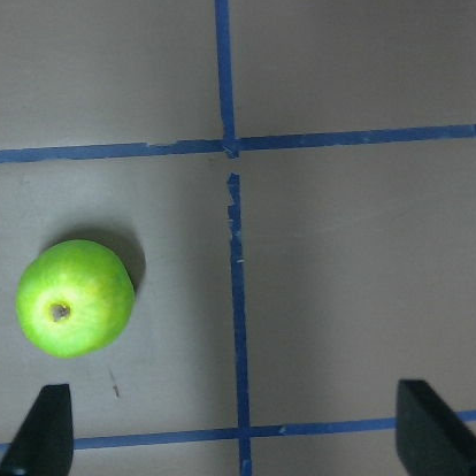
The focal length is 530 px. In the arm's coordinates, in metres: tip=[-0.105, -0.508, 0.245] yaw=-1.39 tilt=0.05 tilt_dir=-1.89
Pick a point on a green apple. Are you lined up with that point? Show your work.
Green apple: at (75, 302)
Going straight down, the gripper lands at: (194, 232)
Error right in the image ≈ -0.083 m
Error up in the image ≈ -0.035 m
Image right, in the arm's axes = (cos(yaw), sin(yaw)) = (cos(-1.39), sin(-1.39)) = (0.180, -0.984)
Image up, in the arm's axes = (-sin(yaw), cos(yaw)) = (0.984, 0.180)
Move = error right × image right + error up × image up = -0.083 × (0.180, -0.984) + (-0.035) × (0.984, 0.180) = (-0.049, 0.075) m
New position = tip + move = (-0.105, -0.508) + (-0.049, 0.075) = (-0.154, -0.433) m
Length of the move = √((-0.049)² + 0.075²) = 0.090 m
Lined up (within 0.02 m)? 0.090 ≥ 0.02, so no
